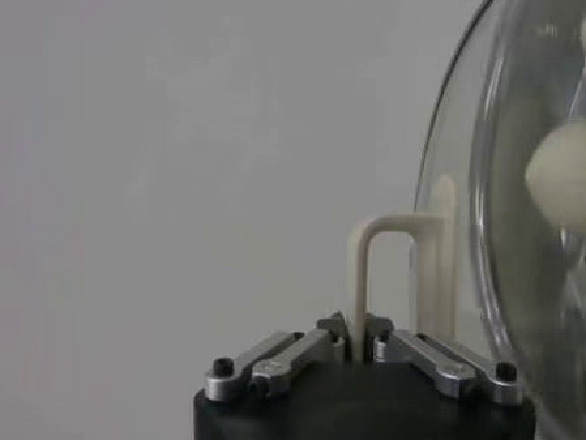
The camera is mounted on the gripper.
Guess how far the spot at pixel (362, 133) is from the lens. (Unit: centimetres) 54.6
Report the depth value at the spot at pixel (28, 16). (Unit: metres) 0.584
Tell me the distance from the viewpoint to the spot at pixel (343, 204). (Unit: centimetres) 54.6
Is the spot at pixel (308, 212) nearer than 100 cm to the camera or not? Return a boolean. true
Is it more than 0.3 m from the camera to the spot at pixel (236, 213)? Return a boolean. true
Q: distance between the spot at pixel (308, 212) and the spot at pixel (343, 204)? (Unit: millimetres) 46
